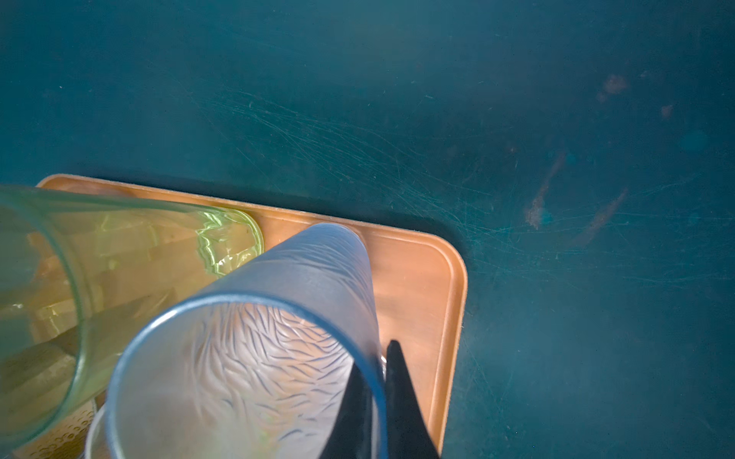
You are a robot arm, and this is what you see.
[request] How far away does pixel (149, 178) sit from the point where this was shot?
[reply] 9.0 in
[request] what is distance between pixel (149, 178) and pixel (445, 181)
[reply] 10.1 in
[request] Any idea how far pixel (631, 156) is from pixel (576, 367)?
[reply] 6.3 in
[request] Tell me the distance between the camera and pixel (155, 35).
[reply] 8.8 in
[request] how far away is pixel (454, 286) from the camera in this shot
[reply] 8.2 in
